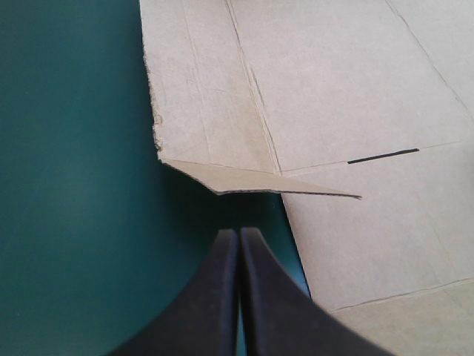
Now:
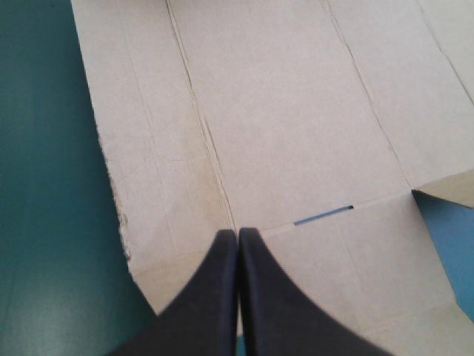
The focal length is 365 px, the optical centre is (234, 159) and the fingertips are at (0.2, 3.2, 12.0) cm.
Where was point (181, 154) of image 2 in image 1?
[224, 86]
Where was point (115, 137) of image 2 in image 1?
[160, 58]
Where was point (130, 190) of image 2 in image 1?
[169, 100]
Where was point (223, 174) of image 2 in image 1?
[267, 114]
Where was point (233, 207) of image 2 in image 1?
[277, 143]
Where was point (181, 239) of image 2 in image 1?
[217, 151]
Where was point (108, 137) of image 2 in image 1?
[153, 56]
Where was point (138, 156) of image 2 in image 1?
[180, 77]
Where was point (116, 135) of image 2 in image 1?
[161, 56]
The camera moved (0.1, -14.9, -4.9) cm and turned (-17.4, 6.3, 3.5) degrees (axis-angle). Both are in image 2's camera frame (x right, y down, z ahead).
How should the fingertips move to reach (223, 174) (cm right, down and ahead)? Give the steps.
Same point in image 1: (267, 114)
Lens distortion: small
Corrected for the turn = (267, 114) rotated by (17.4, -6.3, -3.5) degrees = (221, -7)
Shift in y = -7 - 174 = -181 px
Pixels from centre = -7 - 159 = -166 px
Depth = (focal length * move down - pixels from centre * move ahead) / shift = (365 * (-14.9) - (-166) * (-4.9)) / (-181) = (-5438.5 - 813.4) / (-181) = -6251.9 / (-181) = 34.5 cm
Right of the camera = (x - centre x) * depth / focal length = (223 - 234) * 34.5 / 365 = -1.0 cm
Down from the camera = (y - centre y) * depth / focal length = (174 - 159) * 34.5 / 365 = 1.4 cm
From the fingertips = (right, down, depth) - fingertips = (-1.0, 1.4, 34.5) - (0.2, 3.2, 12.0) = (-1.2, -1.8, 22.5) cm
Would closing now pinch that exact spot? no
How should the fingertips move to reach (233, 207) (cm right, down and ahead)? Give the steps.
Same point in image 1: (277, 143)
Lens distortion: small
Corrected for the turn = (277, 143) rotated by (17.4, -6.3, -3.5) degrees = (233, 26)
Shift in y = 26 - 207 = -181 px
Pixels from centre = 26 - 159 = -133 px
Depth = (focal length * move down - pixels from centre * move ahead) / shift = (365 * (-14.9) - (-133) * (-4.9)) / (-181) = (-5438.5 - 651.7) / (-181) = -6090.2 / (-181) = 33.6 cm
Right of the camera = (x - centre x) * depth / focal length = (233 - 234) * 33.6 / 365 = -0.1 cm
Down from the camera = (y - centre y) * depth / focal length = (207 - 159) * 33.6 / 365 = 4.4 cm
From the fingertips = (right, down, depth) - fingertips = (-0.1, 4.4, 33.6) - (0.2, 3.2, 12.0) = (-0.3, 1.2, 21.6) cm
Would closing now pinch that exact spot? no
